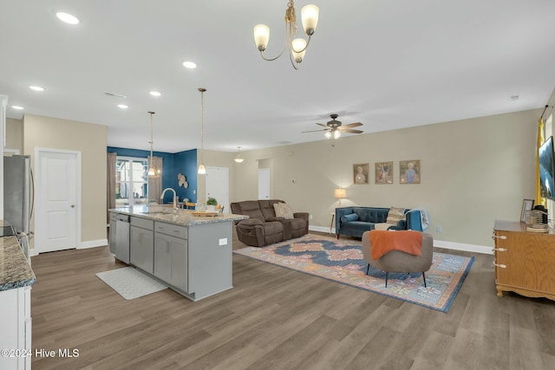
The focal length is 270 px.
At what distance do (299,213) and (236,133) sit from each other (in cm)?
265

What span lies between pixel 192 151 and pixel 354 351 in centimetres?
859

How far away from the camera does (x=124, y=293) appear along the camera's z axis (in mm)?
3268

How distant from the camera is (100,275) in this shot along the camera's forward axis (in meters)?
3.91

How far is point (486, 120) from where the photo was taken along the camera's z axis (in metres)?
5.17

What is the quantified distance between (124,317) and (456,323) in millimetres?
3241

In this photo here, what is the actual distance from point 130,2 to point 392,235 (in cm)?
357

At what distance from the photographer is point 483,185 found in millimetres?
5199

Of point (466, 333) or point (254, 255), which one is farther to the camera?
point (254, 255)

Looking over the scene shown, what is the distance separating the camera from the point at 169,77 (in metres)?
3.44

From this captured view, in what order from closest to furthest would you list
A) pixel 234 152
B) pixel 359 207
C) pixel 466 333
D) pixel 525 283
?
pixel 466 333 → pixel 525 283 → pixel 359 207 → pixel 234 152

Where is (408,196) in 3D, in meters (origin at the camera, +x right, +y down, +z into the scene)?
(2.99, 0.26, 6.15)

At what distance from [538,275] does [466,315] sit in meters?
1.03

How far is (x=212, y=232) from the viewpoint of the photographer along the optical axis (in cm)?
324

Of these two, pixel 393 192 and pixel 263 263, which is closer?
pixel 263 263

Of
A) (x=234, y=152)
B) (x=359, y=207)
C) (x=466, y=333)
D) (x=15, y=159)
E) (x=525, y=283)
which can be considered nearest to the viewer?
(x=466, y=333)

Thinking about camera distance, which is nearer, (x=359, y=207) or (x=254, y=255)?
(x=254, y=255)

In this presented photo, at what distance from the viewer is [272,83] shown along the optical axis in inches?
142

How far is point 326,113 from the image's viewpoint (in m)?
5.12

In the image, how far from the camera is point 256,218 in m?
6.34

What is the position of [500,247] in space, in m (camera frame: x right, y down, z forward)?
(2.62, 0.73, 3.15)

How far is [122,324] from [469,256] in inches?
220

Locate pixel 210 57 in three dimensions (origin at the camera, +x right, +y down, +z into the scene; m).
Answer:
(-0.73, -1.38, 2.91)
